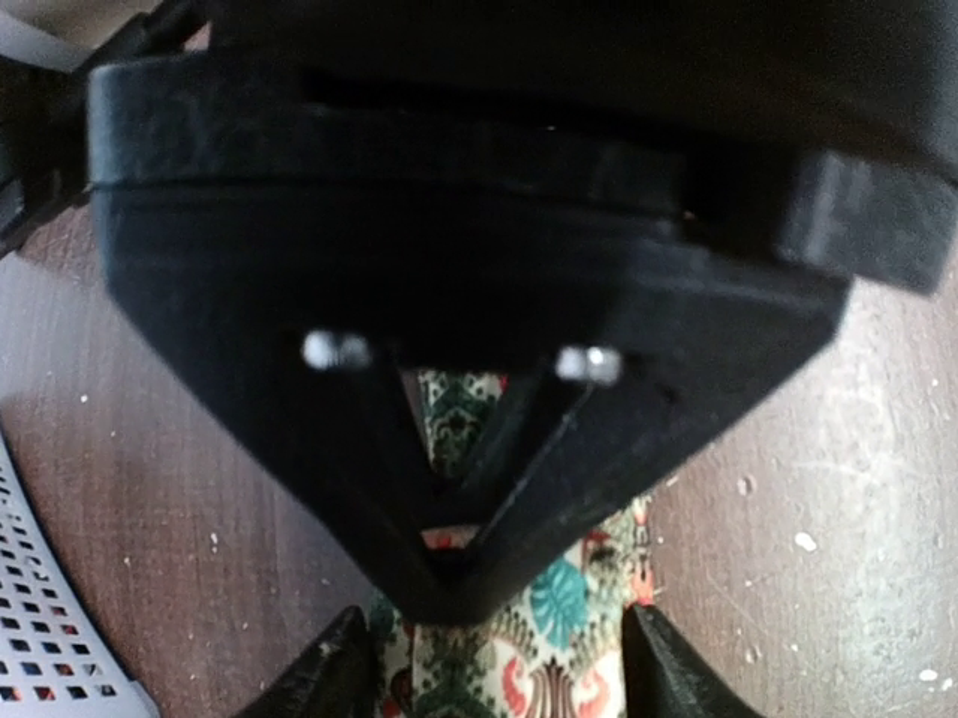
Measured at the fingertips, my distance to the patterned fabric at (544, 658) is 1.8 centimetres.
